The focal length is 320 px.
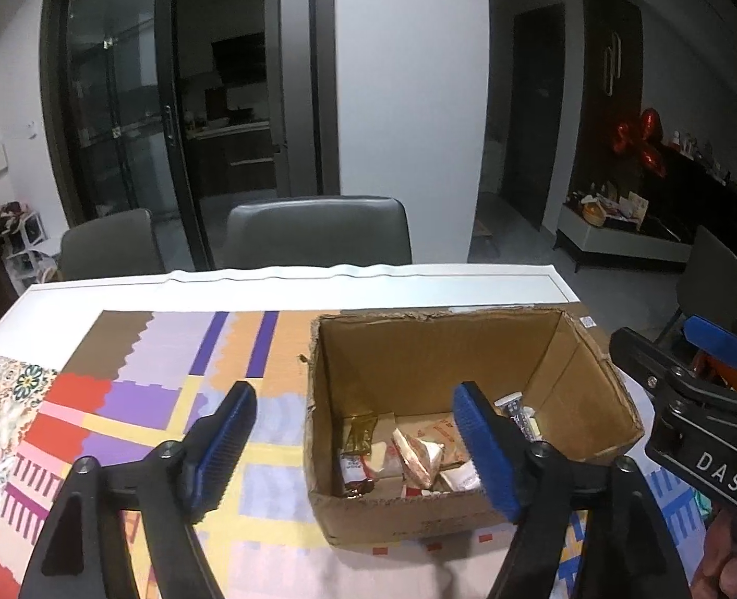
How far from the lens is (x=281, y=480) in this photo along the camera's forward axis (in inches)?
10.96

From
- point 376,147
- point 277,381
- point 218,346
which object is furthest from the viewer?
point 376,147

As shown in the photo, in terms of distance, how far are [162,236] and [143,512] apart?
1.793 m

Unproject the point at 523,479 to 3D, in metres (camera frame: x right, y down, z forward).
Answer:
(0.042, 0.047, 0.068)

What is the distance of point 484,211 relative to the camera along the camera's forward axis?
284.7 centimetres

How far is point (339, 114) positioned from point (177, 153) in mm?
764

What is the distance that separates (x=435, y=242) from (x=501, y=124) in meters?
2.462

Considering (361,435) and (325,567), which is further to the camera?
(361,435)

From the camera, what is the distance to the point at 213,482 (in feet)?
0.229

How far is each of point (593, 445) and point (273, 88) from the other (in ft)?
5.204

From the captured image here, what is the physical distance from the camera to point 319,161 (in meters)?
1.209

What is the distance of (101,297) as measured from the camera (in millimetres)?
523

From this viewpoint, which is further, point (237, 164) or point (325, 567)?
point (237, 164)

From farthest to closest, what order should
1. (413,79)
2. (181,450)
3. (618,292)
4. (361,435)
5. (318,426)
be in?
(618,292) → (413,79) → (361,435) → (318,426) → (181,450)

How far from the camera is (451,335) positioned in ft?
0.879

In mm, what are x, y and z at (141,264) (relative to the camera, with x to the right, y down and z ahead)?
(-563, -88, 652)

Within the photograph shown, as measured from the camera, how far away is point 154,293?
53.8cm

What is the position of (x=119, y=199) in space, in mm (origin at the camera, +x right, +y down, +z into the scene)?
(-1324, -542, 1277)

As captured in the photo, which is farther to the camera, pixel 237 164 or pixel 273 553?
pixel 237 164

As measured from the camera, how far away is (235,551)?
0.209 m

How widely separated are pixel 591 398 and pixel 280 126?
5.003 feet

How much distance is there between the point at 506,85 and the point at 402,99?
2547mm

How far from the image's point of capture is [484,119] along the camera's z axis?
109.6cm
